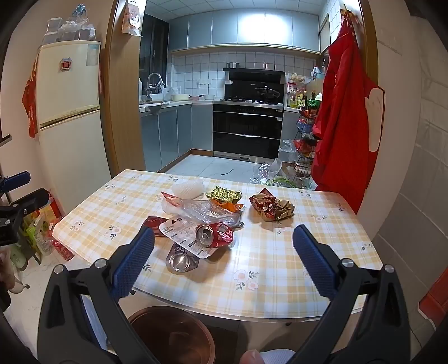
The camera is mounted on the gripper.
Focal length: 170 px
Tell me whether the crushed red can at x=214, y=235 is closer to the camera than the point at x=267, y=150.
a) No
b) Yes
b

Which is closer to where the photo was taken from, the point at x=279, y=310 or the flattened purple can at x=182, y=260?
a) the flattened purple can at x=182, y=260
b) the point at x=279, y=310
b

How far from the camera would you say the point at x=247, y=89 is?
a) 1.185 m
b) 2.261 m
b

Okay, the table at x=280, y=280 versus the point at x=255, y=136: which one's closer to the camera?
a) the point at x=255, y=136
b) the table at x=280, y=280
b

